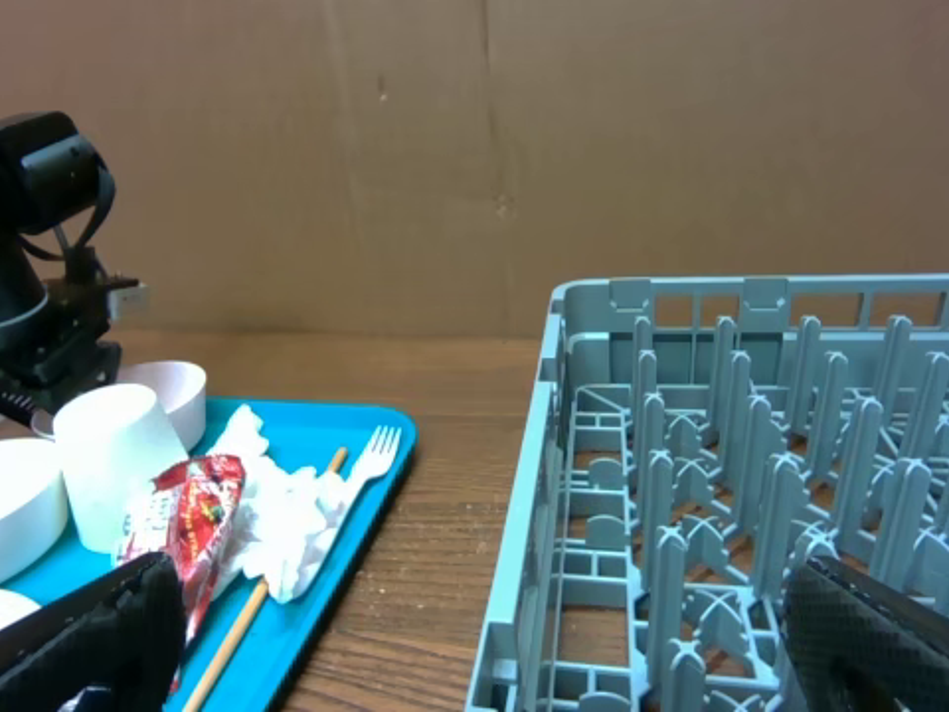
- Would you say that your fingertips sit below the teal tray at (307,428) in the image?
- yes
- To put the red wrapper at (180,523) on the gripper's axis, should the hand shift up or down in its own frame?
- down
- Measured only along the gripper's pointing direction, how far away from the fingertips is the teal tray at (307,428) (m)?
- 0.361 metres
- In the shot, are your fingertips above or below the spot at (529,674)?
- above
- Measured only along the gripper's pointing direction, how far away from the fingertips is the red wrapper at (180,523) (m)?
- 0.206 metres
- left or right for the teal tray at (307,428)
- left
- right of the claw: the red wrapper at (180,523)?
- no
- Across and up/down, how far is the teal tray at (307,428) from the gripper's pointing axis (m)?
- left: 0.142 metres, down: 0.191 metres
